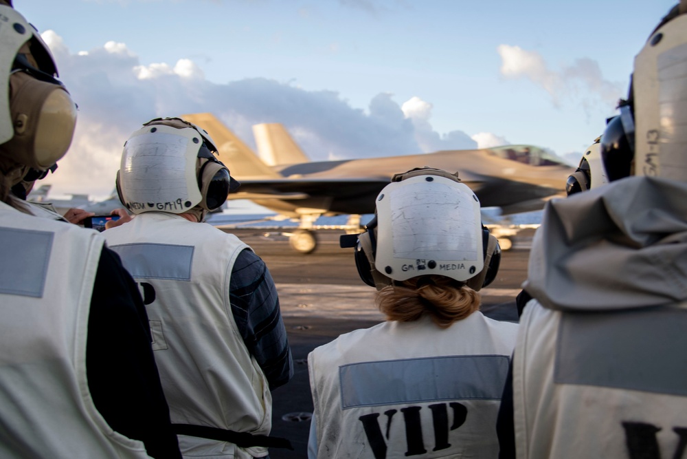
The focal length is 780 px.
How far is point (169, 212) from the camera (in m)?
1.82
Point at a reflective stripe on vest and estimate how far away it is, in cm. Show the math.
Location: (417, 382)
Endpoints: (341, 385), (506, 373)
Size in the image = sqrt((506 - 341)^2 + (385 - 373)^2) = 165 px
Actual size: about 28.8 cm
Distance from the camera = focal length * actual size / size in the image = 780 * 28.8 / 165 = 136.1 cm
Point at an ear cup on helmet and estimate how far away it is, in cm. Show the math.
Location: (616, 151)
Endpoints: (613, 117), (618, 179)
Size in the image = sqrt((618 - 613)^2 + (179 - 117)^2) = 62 px
Actual size: about 9.8 cm
Distance from the camera = focal length * actual size / size in the image = 780 * 9.8 / 62 = 123.3 cm
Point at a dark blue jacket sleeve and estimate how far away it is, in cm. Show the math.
Location: (260, 318)
Endpoints: (242, 252), (280, 384)
Size in the image = sqrt((280 - 242)^2 + (384 - 252)^2) = 137 px
Actual size: about 29.7 cm
Distance from the camera = focal length * actual size / size in the image = 780 * 29.7 / 137 = 169.1 cm
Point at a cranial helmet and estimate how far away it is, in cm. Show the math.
Location: (426, 232)
Endpoints: (342, 237), (496, 239)
Size in the image = sqrt((496 - 342)^2 + (239 - 237)^2) = 154 px
Actual size: about 29.3 cm
Distance from the camera = focal length * actual size / size in the image = 780 * 29.3 / 154 = 148.4 cm
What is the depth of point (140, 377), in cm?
112.3
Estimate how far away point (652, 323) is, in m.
1.03
